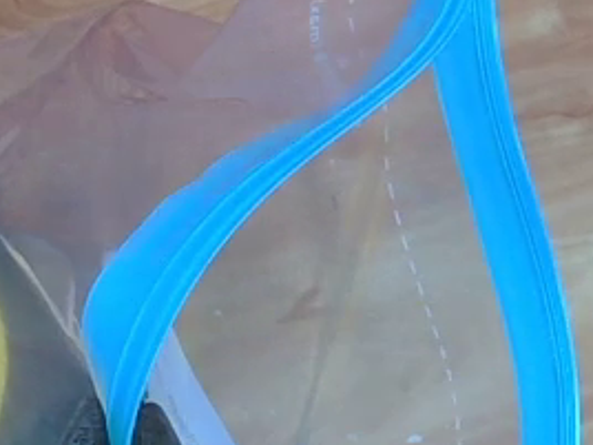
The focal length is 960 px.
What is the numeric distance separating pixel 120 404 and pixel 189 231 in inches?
0.99

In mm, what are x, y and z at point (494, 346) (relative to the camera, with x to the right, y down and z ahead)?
(82, 53, 421)

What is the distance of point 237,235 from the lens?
1.285 ft

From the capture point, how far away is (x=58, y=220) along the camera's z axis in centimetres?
35.7

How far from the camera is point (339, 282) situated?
0.403 metres

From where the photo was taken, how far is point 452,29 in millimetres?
168

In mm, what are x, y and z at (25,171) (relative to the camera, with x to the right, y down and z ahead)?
(-105, -20, 361)

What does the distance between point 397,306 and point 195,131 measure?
112 millimetres

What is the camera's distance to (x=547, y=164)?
17.69 inches

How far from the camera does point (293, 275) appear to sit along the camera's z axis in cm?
39.6

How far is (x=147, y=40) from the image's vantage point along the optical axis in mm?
392

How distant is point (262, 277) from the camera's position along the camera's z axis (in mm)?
391

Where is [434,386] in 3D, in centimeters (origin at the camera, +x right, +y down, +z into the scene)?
(5.5, 6.8, 40.7)

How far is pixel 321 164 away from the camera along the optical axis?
0.411 m
